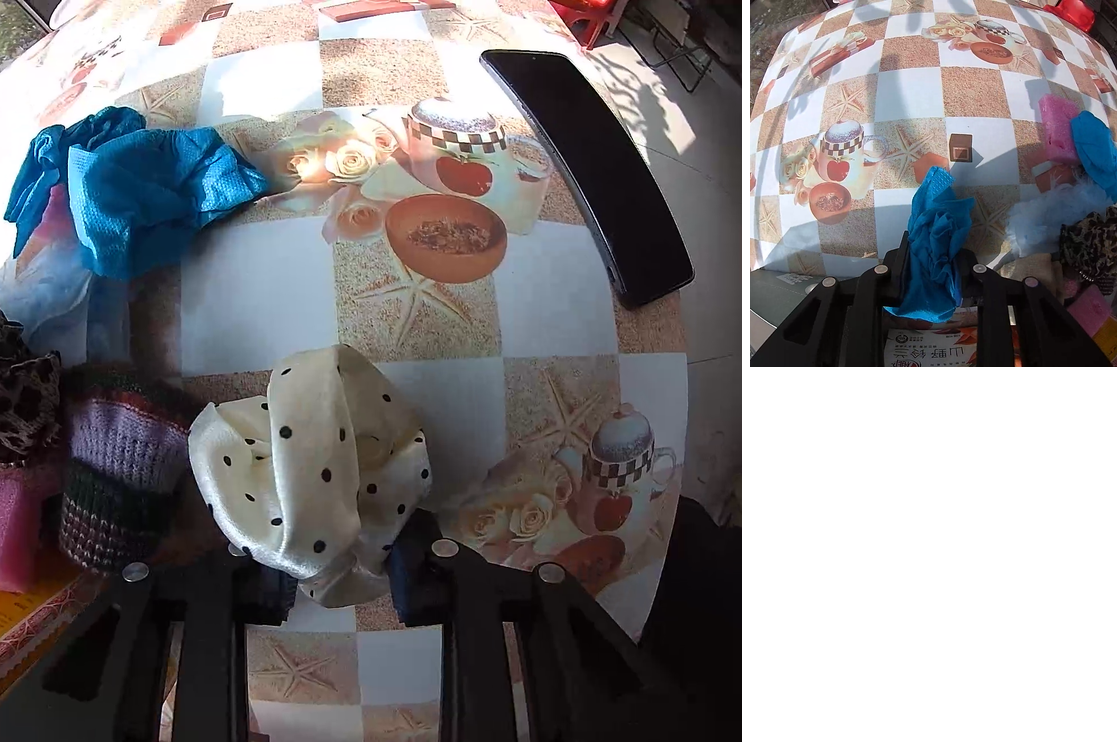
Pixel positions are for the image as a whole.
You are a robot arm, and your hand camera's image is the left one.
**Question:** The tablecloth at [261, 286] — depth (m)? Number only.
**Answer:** 0.103

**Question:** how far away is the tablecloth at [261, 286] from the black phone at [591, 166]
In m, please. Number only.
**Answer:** 0.138

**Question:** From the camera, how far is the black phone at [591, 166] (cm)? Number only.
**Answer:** 10.5

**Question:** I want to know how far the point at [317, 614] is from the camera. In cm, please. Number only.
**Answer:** 10.5

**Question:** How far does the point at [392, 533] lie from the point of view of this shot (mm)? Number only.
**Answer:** 84

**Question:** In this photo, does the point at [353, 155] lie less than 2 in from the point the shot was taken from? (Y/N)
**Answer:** N

